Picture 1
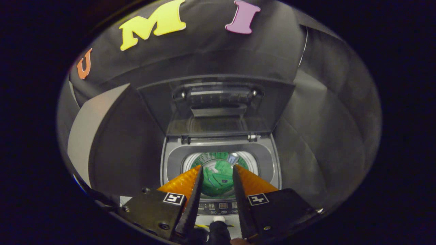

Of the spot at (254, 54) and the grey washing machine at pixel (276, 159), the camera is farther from the spot at (254, 54).
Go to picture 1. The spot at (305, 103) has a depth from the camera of 0.451 meters.
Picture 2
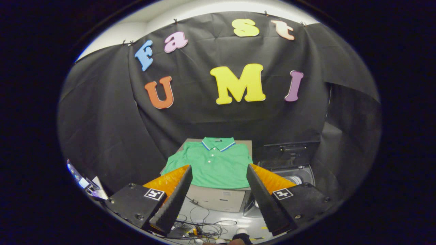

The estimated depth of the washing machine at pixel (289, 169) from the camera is 0.499 meters.
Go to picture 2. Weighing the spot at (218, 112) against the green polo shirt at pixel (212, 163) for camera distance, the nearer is the green polo shirt at pixel (212, 163).
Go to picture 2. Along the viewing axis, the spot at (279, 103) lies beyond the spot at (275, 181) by 0.650 meters.
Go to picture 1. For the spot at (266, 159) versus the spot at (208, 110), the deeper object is the spot at (266, 159).
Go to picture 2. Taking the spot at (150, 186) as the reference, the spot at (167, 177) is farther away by 0.024 meters.
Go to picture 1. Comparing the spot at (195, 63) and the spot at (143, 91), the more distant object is the spot at (195, 63).
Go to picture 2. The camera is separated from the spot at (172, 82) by 0.742 meters.
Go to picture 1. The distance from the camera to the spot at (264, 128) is 0.320 meters.
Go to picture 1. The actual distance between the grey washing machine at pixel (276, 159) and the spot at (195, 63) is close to 0.612 meters.
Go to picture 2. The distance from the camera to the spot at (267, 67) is 0.591 meters.
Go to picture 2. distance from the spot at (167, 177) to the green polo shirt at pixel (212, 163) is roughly 0.333 meters
